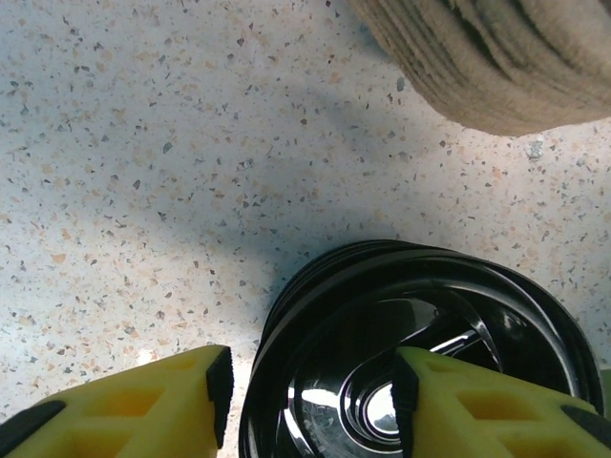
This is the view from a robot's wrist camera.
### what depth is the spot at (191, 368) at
~76 mm

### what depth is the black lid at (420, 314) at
~100 mm

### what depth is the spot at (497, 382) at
~70 mm

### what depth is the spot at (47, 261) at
~147 mm

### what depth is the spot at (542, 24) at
~61 mm

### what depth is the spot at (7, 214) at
~143 mm

